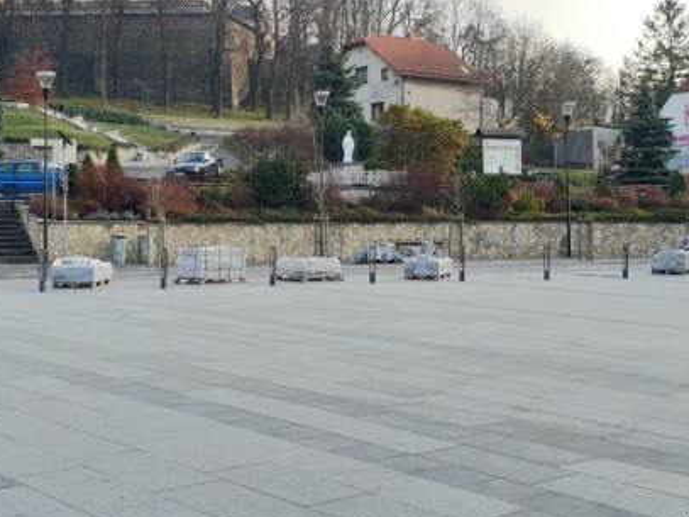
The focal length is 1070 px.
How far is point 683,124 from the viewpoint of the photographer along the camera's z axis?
6882 centimetres

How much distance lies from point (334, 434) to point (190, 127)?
6240 cm

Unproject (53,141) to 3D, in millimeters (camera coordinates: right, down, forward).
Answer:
(-14440, -5796, 52941)

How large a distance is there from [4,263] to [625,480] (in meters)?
27.5

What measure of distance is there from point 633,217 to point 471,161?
808 cm

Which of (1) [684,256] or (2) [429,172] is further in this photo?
(2) [429,172]

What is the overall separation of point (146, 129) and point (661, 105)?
36741 millimetres

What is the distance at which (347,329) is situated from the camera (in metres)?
16.2

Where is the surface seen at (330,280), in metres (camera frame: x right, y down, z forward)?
(-0.35, 0.56, 27.78)

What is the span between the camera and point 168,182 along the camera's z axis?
37731mm

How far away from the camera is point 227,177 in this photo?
4199 centimetres

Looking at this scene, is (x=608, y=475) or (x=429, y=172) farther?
(x=429, y=172)

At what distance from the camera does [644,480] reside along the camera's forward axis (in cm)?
732

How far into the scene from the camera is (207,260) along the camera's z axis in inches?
1028

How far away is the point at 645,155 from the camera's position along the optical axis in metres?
54.4

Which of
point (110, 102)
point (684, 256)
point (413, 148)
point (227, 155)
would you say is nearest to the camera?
point (684, 256)

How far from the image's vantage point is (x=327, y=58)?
60803mm

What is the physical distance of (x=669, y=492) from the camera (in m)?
7.03

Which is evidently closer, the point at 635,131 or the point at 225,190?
the point at 225,190

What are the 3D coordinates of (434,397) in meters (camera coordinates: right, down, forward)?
(0.87, 1.34, 10.49)

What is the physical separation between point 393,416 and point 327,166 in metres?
35.7

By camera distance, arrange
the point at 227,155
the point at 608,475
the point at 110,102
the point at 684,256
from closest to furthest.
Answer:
the point at 608,475
the point at 684,256
the point at 227,155
the point at 110,102

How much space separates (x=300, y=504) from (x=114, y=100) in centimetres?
7526
